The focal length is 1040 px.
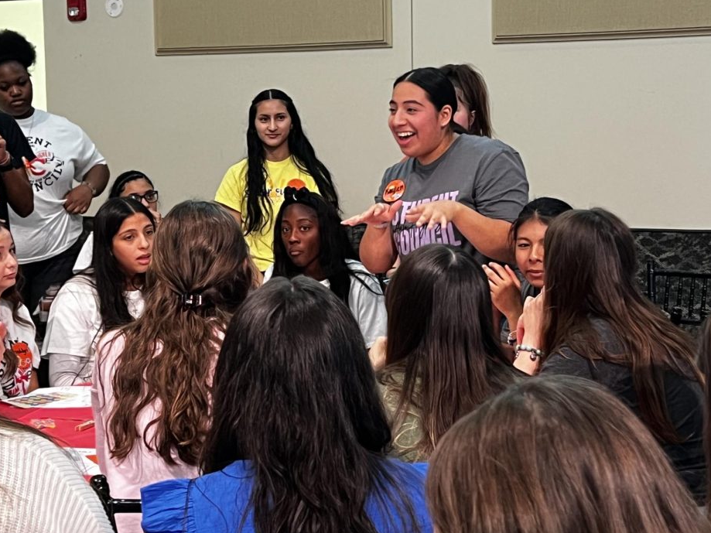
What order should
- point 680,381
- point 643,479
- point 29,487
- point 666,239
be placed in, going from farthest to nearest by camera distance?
point 666,239 > point 680,381 > point 29,487 > point 643,479

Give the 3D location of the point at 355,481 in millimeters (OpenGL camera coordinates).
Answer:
(0, -285, -1386)

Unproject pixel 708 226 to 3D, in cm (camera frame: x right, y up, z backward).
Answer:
(173, 20, -511)

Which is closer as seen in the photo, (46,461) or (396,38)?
(46,461)

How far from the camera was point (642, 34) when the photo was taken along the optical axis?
16.7ft

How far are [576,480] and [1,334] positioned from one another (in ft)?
6.59

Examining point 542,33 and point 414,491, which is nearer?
point 414,491

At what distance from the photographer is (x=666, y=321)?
2.43 meters

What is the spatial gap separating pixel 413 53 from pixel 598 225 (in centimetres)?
323

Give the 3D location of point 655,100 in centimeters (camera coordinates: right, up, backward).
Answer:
(147, 82, -511)

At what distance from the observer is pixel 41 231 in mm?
4896

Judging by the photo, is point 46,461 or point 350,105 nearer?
point 46,461

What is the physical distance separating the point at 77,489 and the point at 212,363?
884mm

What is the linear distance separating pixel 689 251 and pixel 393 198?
2.23 m

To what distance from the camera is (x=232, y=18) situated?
18.8ft

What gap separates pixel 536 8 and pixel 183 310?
3591 mm

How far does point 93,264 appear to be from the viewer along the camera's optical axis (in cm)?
361

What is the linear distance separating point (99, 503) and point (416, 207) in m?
1.90

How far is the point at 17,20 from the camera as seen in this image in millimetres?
7163

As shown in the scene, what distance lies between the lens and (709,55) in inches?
197

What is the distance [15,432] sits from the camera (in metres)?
1.20

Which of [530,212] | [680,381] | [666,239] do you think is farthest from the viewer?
[666,239]

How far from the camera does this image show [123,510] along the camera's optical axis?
5.91 feet
